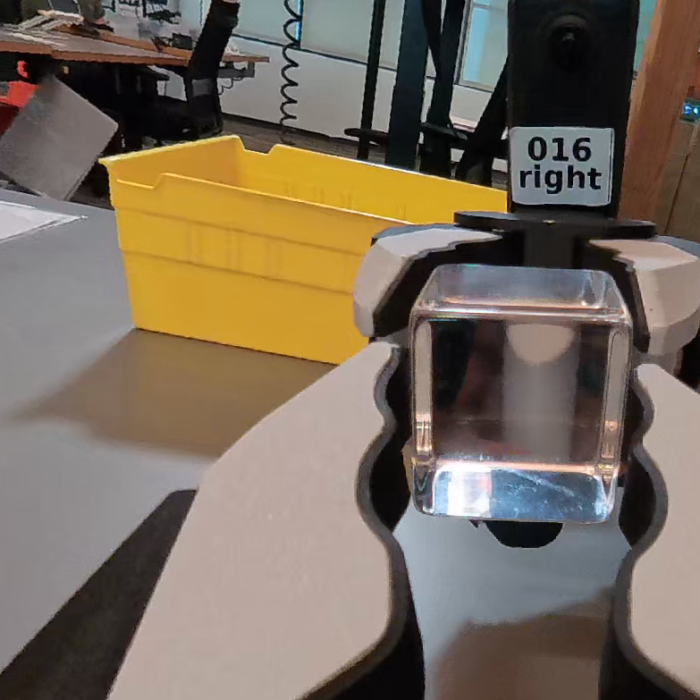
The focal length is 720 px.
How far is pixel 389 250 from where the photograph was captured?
186 mm

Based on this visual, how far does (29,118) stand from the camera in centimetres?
333.9

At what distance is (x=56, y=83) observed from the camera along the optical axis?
327.1 cm

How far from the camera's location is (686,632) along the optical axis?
65mm

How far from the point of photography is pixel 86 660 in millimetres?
77

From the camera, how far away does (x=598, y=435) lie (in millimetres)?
115
